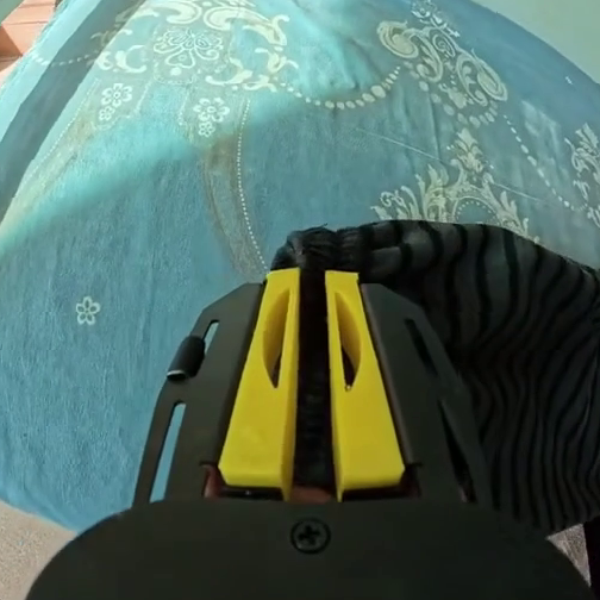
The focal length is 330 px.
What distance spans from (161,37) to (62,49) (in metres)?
0.166

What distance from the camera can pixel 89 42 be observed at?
14.29 inches

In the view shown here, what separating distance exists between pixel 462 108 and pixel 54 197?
2.034 feet

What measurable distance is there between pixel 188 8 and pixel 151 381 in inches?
22.51

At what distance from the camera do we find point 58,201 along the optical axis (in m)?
0.312

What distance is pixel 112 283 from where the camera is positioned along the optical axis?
1.015 feet

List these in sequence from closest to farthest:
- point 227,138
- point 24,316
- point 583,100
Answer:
1. point 24,316
2. point 227,138
3. point 583,100

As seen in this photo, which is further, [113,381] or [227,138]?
[227,138]

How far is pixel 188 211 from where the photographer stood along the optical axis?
34.3 cm

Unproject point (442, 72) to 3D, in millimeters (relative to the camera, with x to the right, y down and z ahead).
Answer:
(256, -410, 486)

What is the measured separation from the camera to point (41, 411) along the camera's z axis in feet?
0.867

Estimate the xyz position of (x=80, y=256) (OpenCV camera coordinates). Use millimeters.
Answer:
(-231, -43, 307)

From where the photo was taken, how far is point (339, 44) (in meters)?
0.449

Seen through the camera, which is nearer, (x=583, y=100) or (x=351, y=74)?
(x=351, y=74)

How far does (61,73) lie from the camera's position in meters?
0.344

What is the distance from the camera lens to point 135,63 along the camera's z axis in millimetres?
370

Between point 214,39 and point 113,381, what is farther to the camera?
point 214,39

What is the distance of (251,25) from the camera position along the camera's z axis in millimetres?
425

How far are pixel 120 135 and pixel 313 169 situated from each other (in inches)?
9.58

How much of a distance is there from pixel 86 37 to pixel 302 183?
1.448 feet

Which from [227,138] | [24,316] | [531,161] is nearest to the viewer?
[24,316]

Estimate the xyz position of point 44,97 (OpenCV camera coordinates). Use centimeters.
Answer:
(-35.9, -27.6, 33.2)

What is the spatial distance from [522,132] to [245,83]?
0.507m
